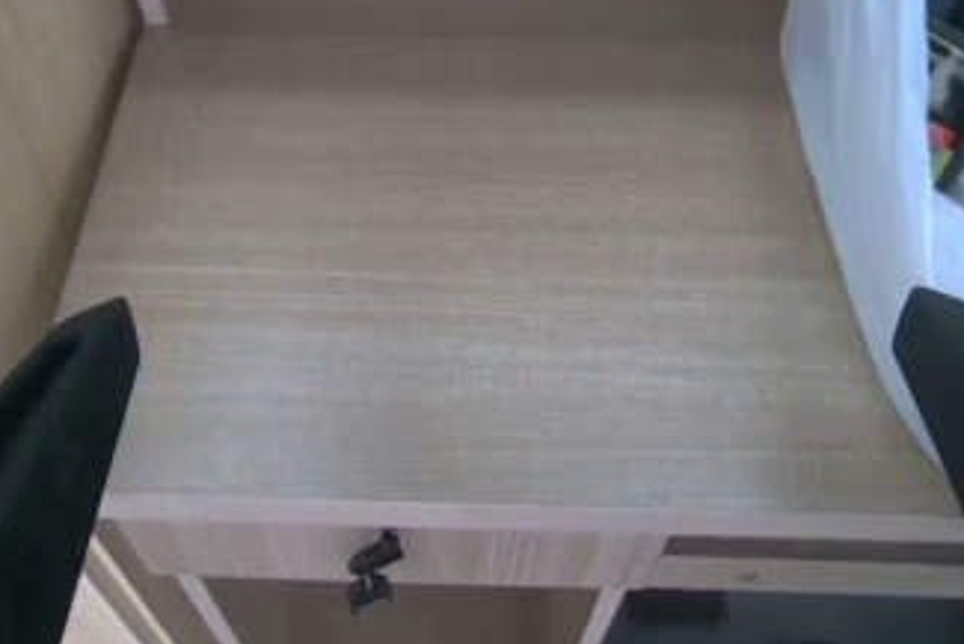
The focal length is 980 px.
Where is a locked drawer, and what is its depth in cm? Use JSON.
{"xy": [226, 550], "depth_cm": 52.6}
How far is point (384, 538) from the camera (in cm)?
47.2
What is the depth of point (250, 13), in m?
0.61
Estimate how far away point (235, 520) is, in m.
0.45
